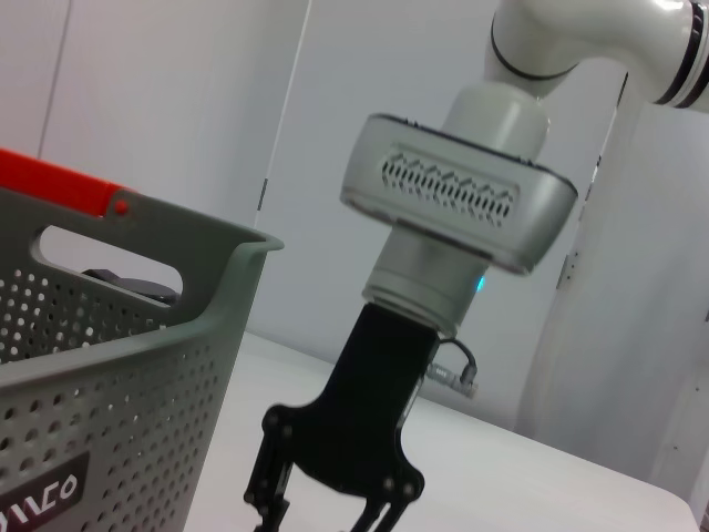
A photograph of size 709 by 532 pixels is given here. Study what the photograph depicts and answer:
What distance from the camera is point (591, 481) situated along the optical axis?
0.696 meters

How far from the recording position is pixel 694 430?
60.91 inches

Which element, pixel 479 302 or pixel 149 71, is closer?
pixel 149 71

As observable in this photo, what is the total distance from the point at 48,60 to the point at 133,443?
34.8cm

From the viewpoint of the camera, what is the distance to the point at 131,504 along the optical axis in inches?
11.73

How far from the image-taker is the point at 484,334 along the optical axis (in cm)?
82.6

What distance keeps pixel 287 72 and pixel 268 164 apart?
0.386 feet

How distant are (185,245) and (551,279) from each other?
1.726 ft

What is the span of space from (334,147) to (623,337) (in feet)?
1.395

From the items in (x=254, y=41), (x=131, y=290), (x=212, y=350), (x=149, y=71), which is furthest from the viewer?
(x=254, y=41)

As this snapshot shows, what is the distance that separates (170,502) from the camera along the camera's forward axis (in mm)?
340

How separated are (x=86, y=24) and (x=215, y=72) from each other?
0.199 meters

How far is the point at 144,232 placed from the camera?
0.417 meters

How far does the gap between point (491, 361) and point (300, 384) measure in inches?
9.60

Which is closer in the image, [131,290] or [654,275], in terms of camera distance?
[131,290]

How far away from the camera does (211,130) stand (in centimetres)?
74.1

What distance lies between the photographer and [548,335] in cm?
83.0

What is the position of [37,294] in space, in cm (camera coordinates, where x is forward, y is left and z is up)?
(44.0, 20.0, -1.5)

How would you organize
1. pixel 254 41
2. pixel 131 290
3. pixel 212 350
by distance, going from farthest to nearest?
pixel 254 41
pixel 131 290
pixel 212 350

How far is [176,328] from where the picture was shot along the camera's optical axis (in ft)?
0.932

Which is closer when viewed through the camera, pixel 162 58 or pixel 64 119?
pixel 64 119

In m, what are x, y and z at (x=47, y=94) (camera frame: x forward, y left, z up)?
(0.516, 0.227, 0.133)

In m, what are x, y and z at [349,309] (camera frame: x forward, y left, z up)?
(0.859, -0.002, -0.050)
